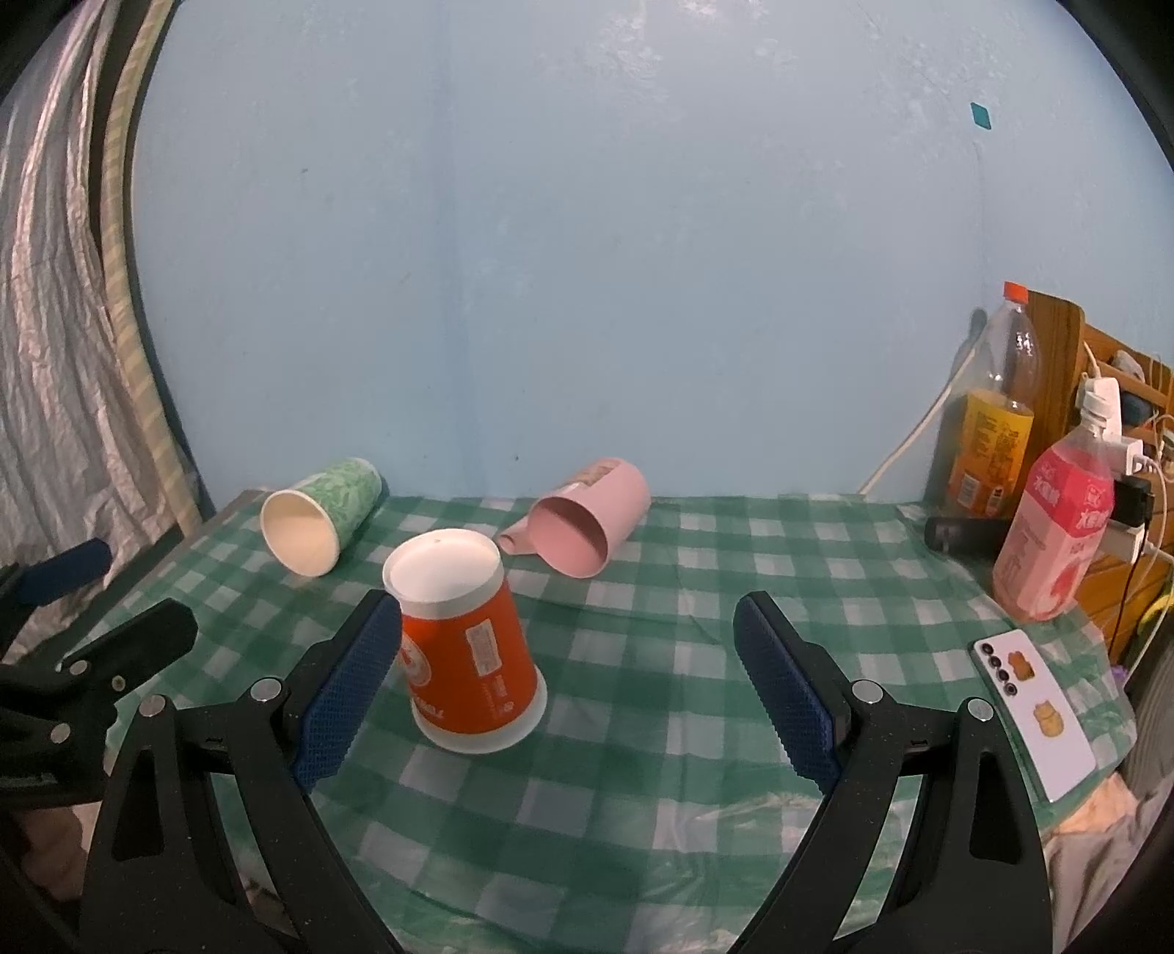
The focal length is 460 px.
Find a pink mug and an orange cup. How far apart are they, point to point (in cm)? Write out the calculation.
Pink mug: at (577, 525), depth ≈ 38.7 cm
Orange cup: at (475, 680), depth ≈ 20.0 cm
Difference in the image plane ≈ 7.8 cm
Depth difference = 38.7 − 20.0 = 18.7 cm
Straight-line distance = √(difference in the image plane² + depth difference²) = √(7.8² + 18.7²) = 20.3 cm
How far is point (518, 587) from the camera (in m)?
0.347
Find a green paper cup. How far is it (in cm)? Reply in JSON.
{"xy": [307, 521], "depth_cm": 37.6}
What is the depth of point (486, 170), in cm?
33.3
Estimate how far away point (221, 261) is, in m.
0.389
